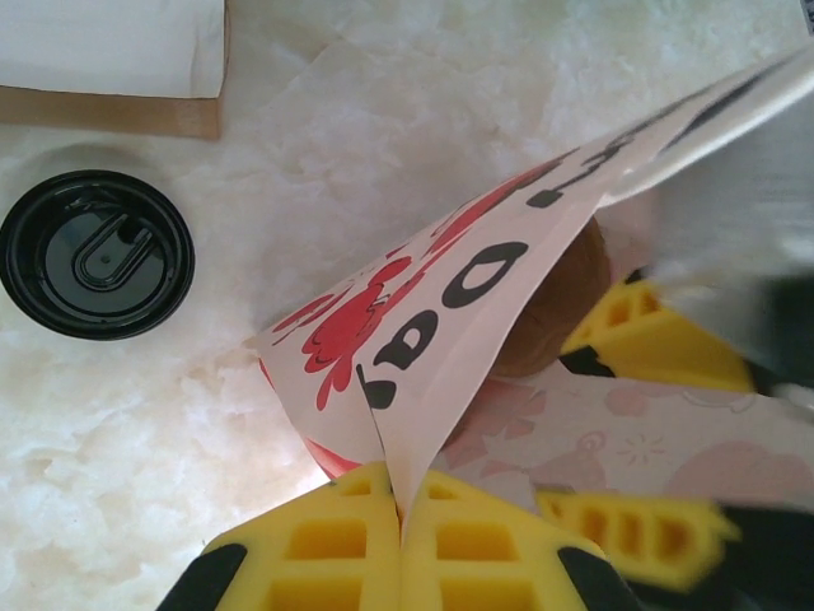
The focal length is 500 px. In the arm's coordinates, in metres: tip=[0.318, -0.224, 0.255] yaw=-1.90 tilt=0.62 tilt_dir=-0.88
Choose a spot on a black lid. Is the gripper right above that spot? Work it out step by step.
Black lid: pixel (97, 253)
Spot straight below the gripper: (269, 383)
Gap right in the image ≈ -0.096 m
Gap up in the image ≈ 0.074 m
Image right, in the arm's axes = (cos(yaw), sin(yaw)) = (cos(-1.90), sin(-1.90)) = (-0.323, -0.946)
Image up, in the arm's axes = (-sin(yaw), cos(yaw)) = (0.946, -0.323)
Move = gap right × image right + gap up × image up = -0.096 × (-0.323, -0.946) + 0.074 × (0.946, -0.323) = (0.101, 0.067) m
Target = tip + move = (0.318, -0.224) + (0.101, 0.067) = (0.419, -0.157) m
Length of the move = √(0.101² + 0.067²) = 0.121 m
Lined up (within 0.02 m)? 0.121 ≥ 0.02, so no
